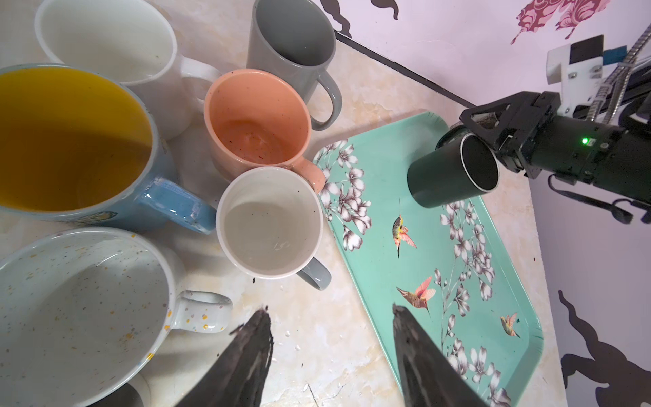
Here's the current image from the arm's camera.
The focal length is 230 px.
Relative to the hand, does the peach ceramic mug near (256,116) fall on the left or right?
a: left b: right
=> a
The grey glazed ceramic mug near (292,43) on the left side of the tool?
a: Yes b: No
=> a
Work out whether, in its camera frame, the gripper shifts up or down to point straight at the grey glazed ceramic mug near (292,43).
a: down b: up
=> b
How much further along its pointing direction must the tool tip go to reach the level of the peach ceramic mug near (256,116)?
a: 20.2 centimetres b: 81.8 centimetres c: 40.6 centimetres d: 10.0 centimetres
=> a
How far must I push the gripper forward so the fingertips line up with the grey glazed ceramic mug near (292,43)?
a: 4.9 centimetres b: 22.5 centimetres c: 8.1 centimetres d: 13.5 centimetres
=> b
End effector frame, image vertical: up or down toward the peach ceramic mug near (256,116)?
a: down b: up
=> b
